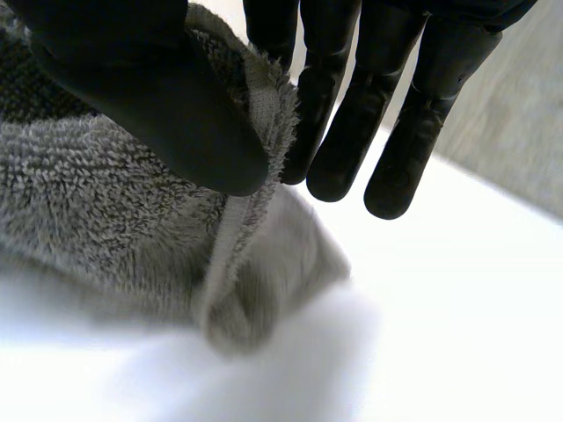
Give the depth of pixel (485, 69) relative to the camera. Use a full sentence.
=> Seen from the camera, pixel (485, 69) lies at a depth of 555 mm.
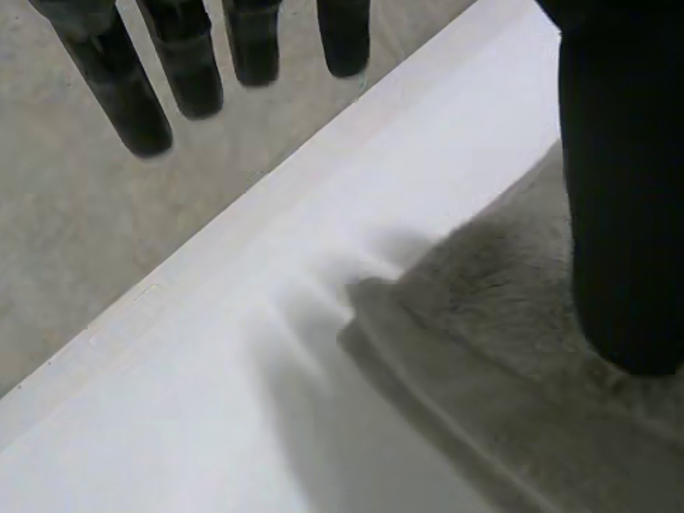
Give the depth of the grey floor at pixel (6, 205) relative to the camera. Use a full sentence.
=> Seen from the camera, the grey floor at pixel (6, 205) lies at a depth of 515 mm.
